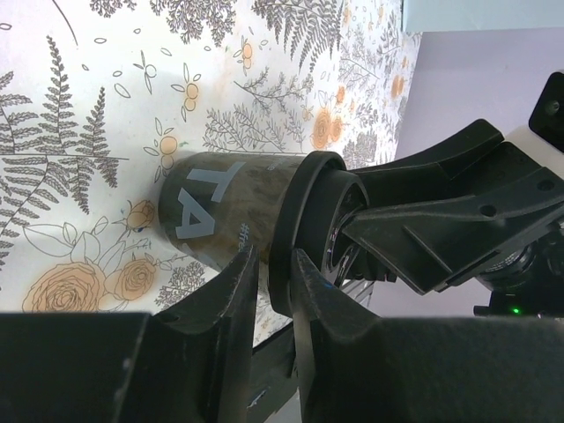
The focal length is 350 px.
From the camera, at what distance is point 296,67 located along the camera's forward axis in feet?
0.996

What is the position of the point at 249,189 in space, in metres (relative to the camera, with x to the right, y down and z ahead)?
(-0.012, -0.012, 0.164)

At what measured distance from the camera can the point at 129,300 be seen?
0.208 metres

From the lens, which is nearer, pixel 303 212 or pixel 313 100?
pixel 303 212

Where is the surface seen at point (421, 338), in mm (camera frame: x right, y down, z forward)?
(14, 12, 32)

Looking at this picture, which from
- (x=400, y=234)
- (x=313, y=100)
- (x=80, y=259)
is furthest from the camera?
(x=313, y=100)

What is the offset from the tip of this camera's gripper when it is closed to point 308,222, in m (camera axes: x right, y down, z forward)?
(0.016, -0.015, 0.001)

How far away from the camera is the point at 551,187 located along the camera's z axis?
0.186m

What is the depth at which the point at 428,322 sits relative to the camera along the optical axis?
0.108ft

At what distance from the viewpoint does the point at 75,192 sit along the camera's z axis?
164mm

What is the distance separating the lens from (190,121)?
215mm

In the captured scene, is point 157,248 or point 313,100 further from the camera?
point 313,100

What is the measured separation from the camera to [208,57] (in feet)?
0.703

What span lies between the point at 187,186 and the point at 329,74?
237 mm

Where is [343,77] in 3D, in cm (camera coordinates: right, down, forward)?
(7.8, -15.6, 39.3)

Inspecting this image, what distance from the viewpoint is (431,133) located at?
699 millimetres

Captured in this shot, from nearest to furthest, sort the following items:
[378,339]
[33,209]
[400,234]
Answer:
1. [378,339]
2. [33,209]
3. [400,234]

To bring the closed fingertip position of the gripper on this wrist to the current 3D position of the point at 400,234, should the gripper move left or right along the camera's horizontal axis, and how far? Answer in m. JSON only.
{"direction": "right", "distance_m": 0.073}

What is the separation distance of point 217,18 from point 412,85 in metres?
0.607

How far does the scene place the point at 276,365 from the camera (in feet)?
1.415

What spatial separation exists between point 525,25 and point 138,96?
0.528m

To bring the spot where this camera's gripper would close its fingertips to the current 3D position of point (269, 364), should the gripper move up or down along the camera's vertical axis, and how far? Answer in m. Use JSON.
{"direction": "down", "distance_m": 0.161}

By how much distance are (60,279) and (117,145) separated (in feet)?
0.237

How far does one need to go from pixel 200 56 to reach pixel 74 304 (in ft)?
0.516

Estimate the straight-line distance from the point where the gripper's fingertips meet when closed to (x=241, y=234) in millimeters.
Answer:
21

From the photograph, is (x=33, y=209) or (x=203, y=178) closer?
(x=33, y=209)

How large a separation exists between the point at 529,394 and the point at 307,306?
5.7 cm
